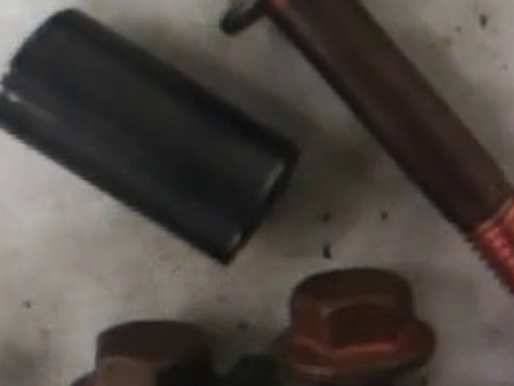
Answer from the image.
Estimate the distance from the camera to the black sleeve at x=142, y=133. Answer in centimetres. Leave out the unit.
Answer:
11.1
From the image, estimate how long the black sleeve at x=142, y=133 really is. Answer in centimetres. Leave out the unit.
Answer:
3.5
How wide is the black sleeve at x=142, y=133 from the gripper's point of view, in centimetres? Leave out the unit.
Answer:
1.7
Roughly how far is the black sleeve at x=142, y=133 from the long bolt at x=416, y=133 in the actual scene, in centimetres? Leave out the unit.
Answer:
3.3
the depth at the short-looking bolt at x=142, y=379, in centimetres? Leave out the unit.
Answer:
11.3
